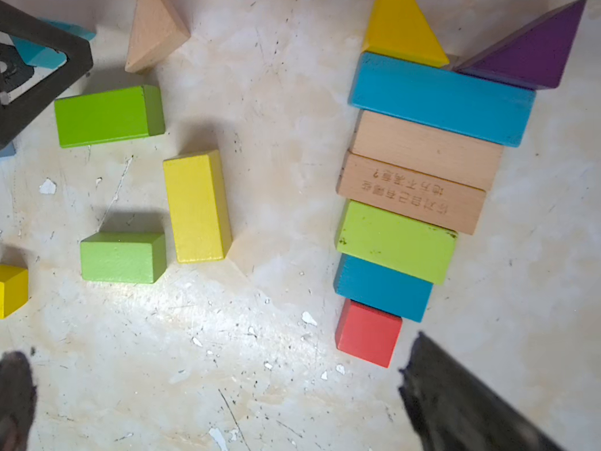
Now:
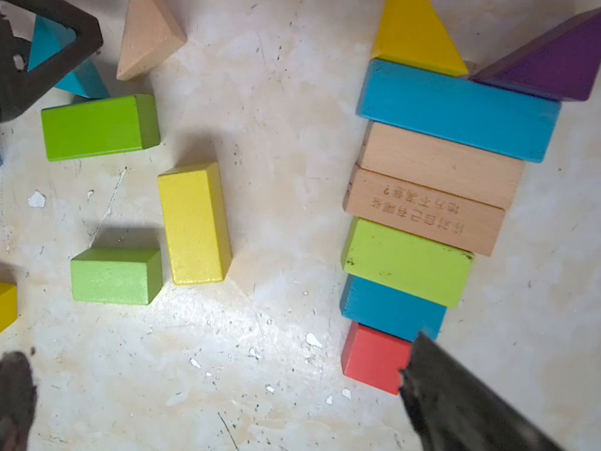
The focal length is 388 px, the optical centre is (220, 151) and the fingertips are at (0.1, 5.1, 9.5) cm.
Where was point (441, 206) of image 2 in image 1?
[426, 188]
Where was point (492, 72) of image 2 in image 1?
[471, 63]
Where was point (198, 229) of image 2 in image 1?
[201, 210]
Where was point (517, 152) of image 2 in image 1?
[496, 137]
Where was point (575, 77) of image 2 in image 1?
[547, 67]
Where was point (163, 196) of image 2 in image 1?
[167, 181]
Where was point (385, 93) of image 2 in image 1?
[373, 83]
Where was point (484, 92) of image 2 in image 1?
[465, 81]
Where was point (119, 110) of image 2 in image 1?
[128, 99]
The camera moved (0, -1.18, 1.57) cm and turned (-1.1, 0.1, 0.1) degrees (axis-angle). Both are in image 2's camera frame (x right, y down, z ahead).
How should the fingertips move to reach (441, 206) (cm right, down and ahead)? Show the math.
Same point in image 1: (426, 188)
Lens distortion: small
Corrected for the turn = (426, 188) rotated by (1.1, -0.1, -0.1) degrees = (425, 180)
Shift in y = 180 - 206 = -26 px
Pixels from centre = 180 - 151 = 29 px
Depth = (focal length * move down - pixels from centre * move ahead) / shift = (388 * (-1.18) - 29 * 1.57) / (-26) = (-457.84 - 45.53) / (-26) = -503.37 / (-26) = 19.4 cm
Right of the camera: about 11.1 cm
Down from the camera: about 2.6 cm
Offset = (right, down, depth) - fingertips = (11.1, 2.6, 19.4) - (0.1, 5.1, 9.5) = (11.0, -2.5, 9.9) cm
Between the fingers? no
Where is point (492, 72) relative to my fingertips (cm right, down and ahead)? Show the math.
Same point in image 1: (471, 63)
Lens distortion: small
Corrected for the turn = (471, 63) rotated by (1.1, -0.1, -0.1) degrees = (471, 55)
Shift in x = 471 - 492 = -21 px
Pixels from centre = 471 - 220 = 251 px
Depth = (focal length * move right - pixels from centre * move ahead) / shift = (388 * 0 - 251 * 1.57) / (-21) = (0 - 394.07) / (-21) = -394.07 / (-21) = 18.8 cm
Right of the camera: about 13.2 cm
Down from the camera: about -3.5 cm
Offset = (right, down, depth) - fingertips = (13.2, -3.5, 18.8) - (0.1, 5.1, 9.5) = (13.1, -8.6, 9.3) cm
Between the fingers? no
